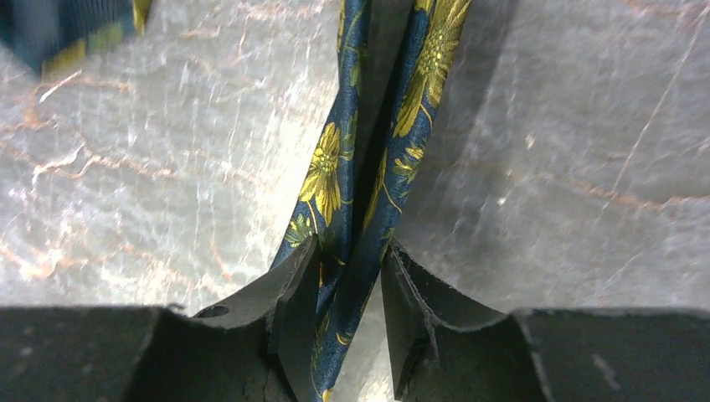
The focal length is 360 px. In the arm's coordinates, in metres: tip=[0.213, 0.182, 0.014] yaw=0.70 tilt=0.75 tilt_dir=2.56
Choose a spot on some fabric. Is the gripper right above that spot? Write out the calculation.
Fabric: pixel (353, 232)
Where the gripper would land: (349, 242)
Gap right in the picture ≈ 0.005 m
Gap up in the picture ≈ 0.008 m
Picture right, in the arm's axes = (cos(yaw), sin(yaw)) = (cos(0.70), sin(0.70)) = (0.765, 0.644)
Picture up, in the arm's axes = (-sin(yaw), cos(yaw)) = (-0.644, 0.765)
Move = gap right × picture right + gap up × picture up = 0.005 × (0.765, 0.644) + 0.008 × (-0.644, 0.765) = (-0.001, 0.009) m
New position = tip + move = (0.213, 0.182) + (-0.001, 0.009) = (0.212, 0.191) m
Distance to move = √((-0.001)² + 0.009²) = 0.009 m
Lined up (within 0.02 m)? 0.009 < 0.02, so yes
